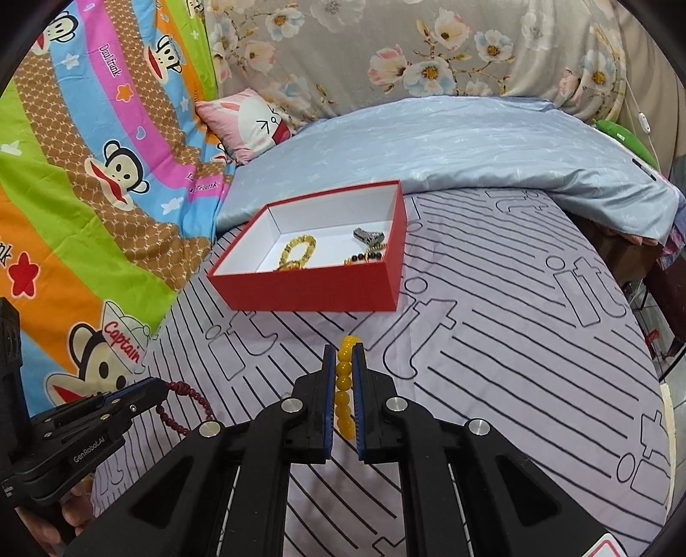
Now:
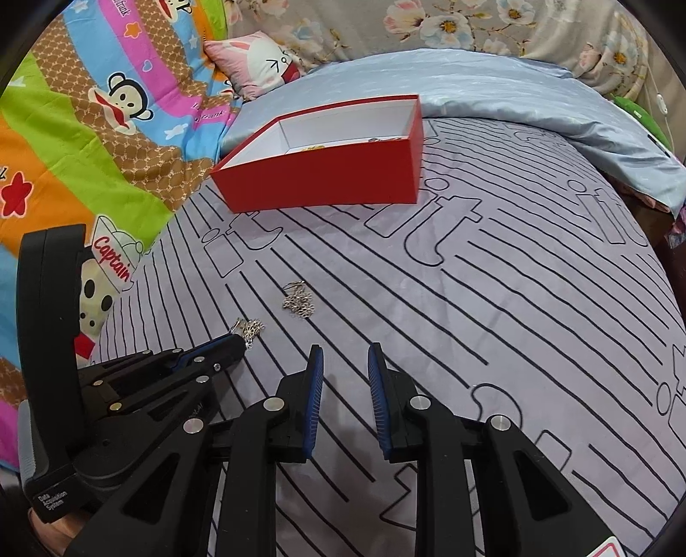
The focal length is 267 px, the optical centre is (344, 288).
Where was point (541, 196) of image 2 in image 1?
[517, 286]
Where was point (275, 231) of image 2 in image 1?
[271, 338]
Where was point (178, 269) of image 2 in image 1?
[187, 364]
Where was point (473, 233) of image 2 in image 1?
[445, 342]
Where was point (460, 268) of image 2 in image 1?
[431, 381]
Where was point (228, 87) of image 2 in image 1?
[221, 152]
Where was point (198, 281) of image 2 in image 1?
[207, 379]
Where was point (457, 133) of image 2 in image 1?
[439, 213]
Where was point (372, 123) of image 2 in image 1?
[357, 209]
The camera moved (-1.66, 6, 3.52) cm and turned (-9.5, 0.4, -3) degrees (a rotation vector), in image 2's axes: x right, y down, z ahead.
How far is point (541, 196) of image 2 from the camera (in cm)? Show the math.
Same point in image 1: (517, 286)
Lens distortion: too large to triangulate
Estimated depth ~ 20.1 cm
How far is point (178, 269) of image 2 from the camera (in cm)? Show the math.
Same point in image 1: (187, 364)
Lens distortion: too large to triangulate
Estimated depth ~ 27.0 cm
